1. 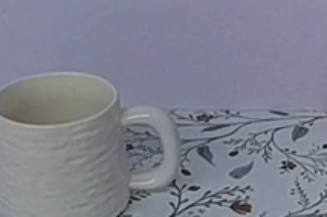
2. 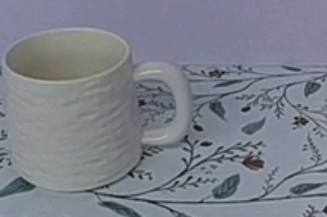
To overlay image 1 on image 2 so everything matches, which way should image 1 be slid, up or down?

Up.

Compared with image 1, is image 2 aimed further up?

No.

